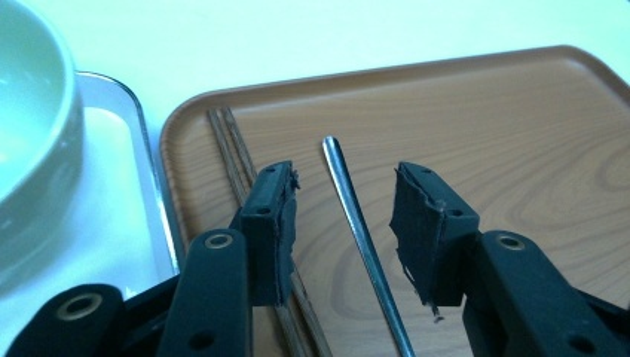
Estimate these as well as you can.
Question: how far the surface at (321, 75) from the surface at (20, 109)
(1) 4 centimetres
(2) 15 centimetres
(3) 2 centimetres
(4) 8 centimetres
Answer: 2

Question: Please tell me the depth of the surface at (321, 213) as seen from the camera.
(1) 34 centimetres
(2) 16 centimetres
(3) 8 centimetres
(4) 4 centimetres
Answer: 2

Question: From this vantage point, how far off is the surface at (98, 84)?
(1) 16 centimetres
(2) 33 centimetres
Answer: 1

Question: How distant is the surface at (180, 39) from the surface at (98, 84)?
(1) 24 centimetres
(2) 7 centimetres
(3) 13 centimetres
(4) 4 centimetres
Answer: 2

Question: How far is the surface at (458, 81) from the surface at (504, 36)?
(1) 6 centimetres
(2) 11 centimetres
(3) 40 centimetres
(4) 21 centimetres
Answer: 2

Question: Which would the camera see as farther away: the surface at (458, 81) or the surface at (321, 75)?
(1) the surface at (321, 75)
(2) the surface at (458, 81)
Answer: 2

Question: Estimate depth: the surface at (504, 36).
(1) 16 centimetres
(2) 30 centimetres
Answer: 2

